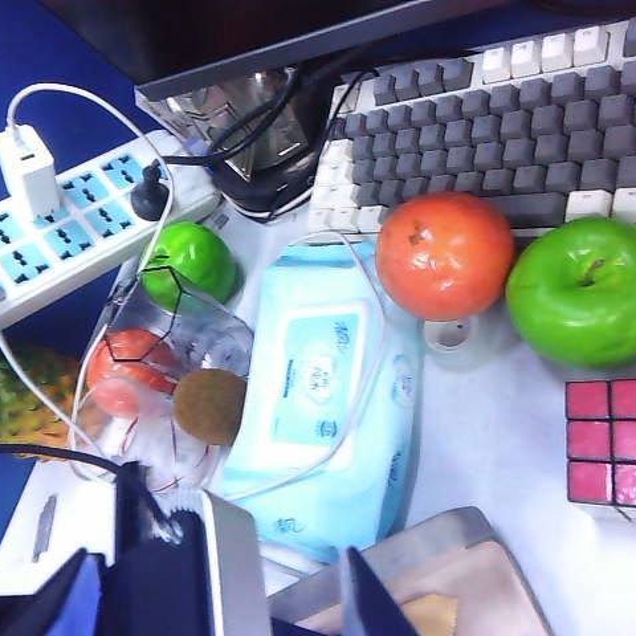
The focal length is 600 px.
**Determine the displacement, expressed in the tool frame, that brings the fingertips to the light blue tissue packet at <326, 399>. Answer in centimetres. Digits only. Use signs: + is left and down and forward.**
[-3.8, 16.8, 24.3]

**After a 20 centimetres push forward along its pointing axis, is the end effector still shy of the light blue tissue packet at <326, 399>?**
Yes.

